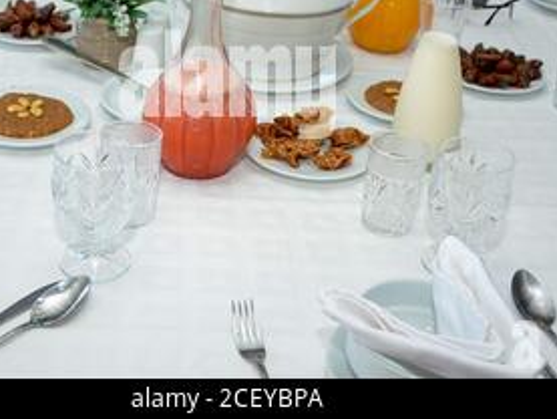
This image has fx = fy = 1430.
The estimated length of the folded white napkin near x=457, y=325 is 0.19 meters.
